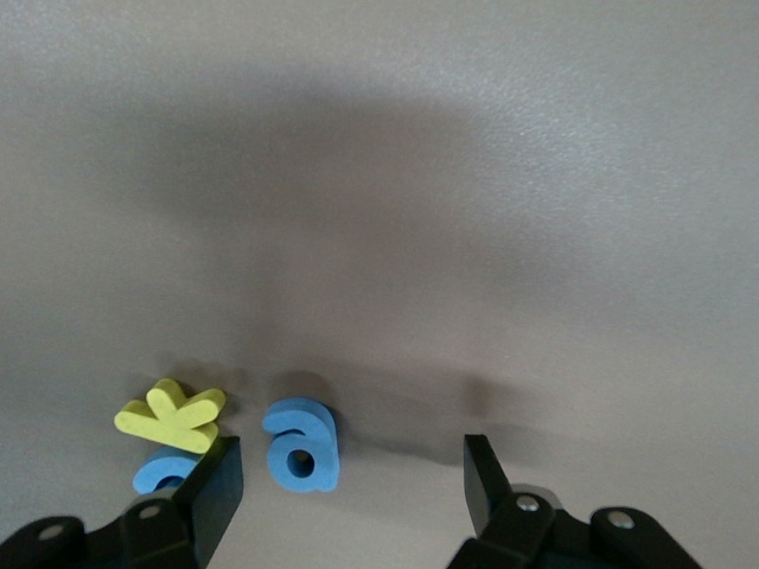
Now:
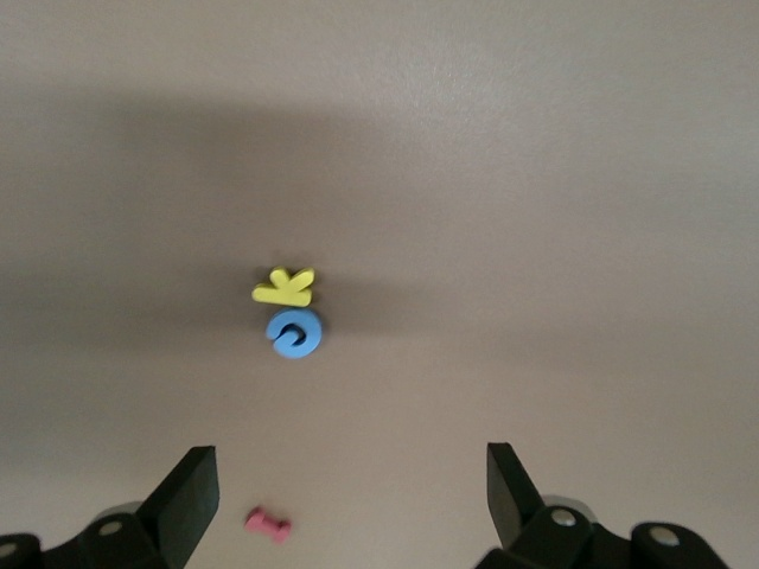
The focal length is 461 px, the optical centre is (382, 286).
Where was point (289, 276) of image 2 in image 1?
[182, 401]
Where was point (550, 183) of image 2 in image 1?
[666, 317]
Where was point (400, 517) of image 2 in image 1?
out of view
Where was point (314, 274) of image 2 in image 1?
[226, 402]
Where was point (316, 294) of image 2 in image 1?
[225, 433]
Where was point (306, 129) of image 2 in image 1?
[236, 159]
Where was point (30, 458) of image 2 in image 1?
out of view
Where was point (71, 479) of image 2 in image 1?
out of view
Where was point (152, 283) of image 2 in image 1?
out of view
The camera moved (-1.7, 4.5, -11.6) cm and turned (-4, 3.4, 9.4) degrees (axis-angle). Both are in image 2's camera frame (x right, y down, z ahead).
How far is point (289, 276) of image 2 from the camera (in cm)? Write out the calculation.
Match in image 1: (182, 401)
Lens distortion: small
Without the rotation = (182, 401) rotated by (4, -3.4, -9.4) degrees = (172, 403)
Parallax in y = 403 - 276 = 127 px
Pixels from centre = 403 - 286 = 117 px
Depth = (focal length × move down - pixels from centre × move ahead) / parallax = (461 × 4.5 - 117 × (-11.6)) / 127 = (2074.5 - (-1357.2)) / 127 = 3431.7 / 127 = 27.0 cm
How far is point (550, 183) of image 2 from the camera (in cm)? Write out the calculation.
Match in image 1: (666, 317)
Lens distortion: small
Without the rotation = (666, 317) rotated by (4, -3.4, -9.4) degrees = (629, 241)
Parallax in x = 629 - 550 = 79 px
Pixels from centre = 629 - 382 = 247 px
Depth = (focal length × move right - pixels from centre × move ahead) / parallax = (461 × (-1.7) - 247 × (-11.6)) / 79 = (-783.7 - (-2865.2)) / 79 = 2081.5 / 79 = 26.3 cm
